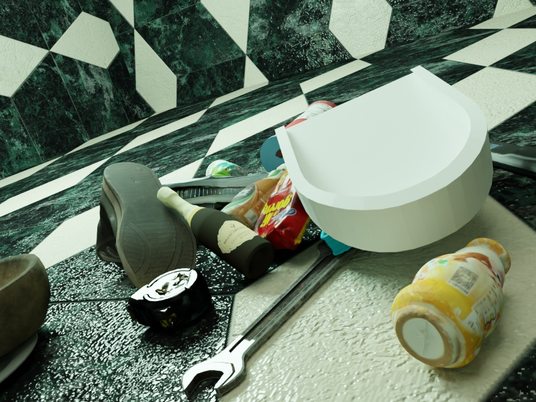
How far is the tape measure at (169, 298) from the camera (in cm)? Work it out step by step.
Edge pixels: (131, 318), (204, 278)
Real size parallel to the image plane ≈ 8.6 cm
Size in pixels = sqrt((204 - 131)^2 + (318 - 278)^2) = 83 px
Focal length ≈ 520 px
Depth = focal length * real size / size in pixels = 520 * 8.6 / 83 = 53.9 cm
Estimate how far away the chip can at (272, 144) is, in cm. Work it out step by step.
Edge pixels: (328, 101), (265, 170)
Real size parallel to the image plane ≈ 17.5 cm
Size in pixels = sqrt((328 - 265)^2 + (170 - 101)^2) = 93 px
Depth = focal length * real size / size in pixels = 520 * 17.5 / 93 = 97.8 cm
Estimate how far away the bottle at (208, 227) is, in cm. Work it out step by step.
Edge pixels: (160, 188), (268, 268)
Real size parallel to the image plane ≈ 15.8 cm
Size in pixels = sqrt((268 - 160)^2 + (268 - 188)^2) = 134 px
Depth = focal length * real size / size in pixels = 520 * 15.8 / 134 = 61.3 cm
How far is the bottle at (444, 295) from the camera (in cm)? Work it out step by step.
Edge pixels: (459, 249), (458, 367)
Real size parallel to the image plane ≈ 8.4 cm
Size in pixels = sqrt((459 - 458)^2 + (367 - 249)^2) = 118 px
Depth = focal length * real size / size in pixels = 520 * 8.4 / 118 = 37.0 cm
